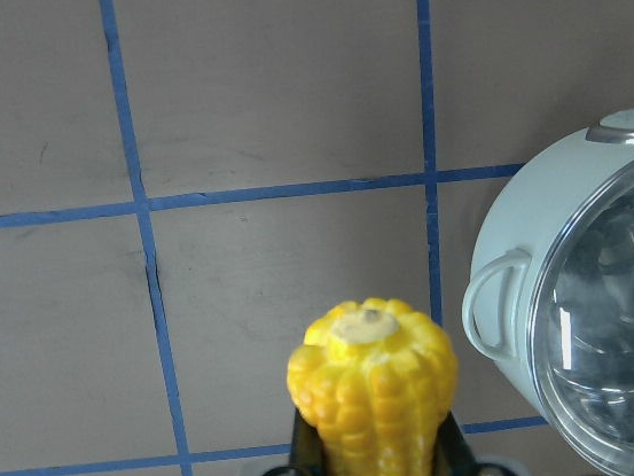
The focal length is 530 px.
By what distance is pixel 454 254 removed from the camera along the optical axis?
0.453 metres

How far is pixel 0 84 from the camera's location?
0.418m

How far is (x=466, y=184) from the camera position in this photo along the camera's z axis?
1.445ft

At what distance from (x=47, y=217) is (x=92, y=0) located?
0.174m

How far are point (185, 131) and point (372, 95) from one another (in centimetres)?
15.2

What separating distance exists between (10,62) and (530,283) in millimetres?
412

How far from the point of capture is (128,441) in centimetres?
48.8

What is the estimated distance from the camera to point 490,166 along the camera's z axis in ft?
1.435

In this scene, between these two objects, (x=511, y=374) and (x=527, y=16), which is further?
(x=527, y=16)

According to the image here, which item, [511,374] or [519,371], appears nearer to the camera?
[519,371]

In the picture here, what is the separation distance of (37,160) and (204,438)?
281mm

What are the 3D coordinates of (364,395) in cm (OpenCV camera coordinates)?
(1.1, 3.7, 12.5)

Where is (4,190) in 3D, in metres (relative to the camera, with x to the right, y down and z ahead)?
(-0.254, -0.038, 0.436)

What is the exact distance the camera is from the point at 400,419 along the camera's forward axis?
0.125 meters

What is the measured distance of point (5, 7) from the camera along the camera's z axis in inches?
15.97

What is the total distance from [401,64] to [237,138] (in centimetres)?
14.3

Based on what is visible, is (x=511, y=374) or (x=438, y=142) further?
(x=438, y=142)

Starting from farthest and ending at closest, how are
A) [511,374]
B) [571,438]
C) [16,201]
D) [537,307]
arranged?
[16,201] > [511,374] > [571,438] > [537,307]

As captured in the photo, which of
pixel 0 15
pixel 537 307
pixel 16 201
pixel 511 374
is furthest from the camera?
pixel 16 201

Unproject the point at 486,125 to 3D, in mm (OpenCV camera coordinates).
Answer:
(139, -92, 430)

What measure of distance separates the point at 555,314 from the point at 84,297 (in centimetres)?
39.2

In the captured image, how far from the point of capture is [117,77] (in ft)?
1.372

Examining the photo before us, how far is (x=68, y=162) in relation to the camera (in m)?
0.432
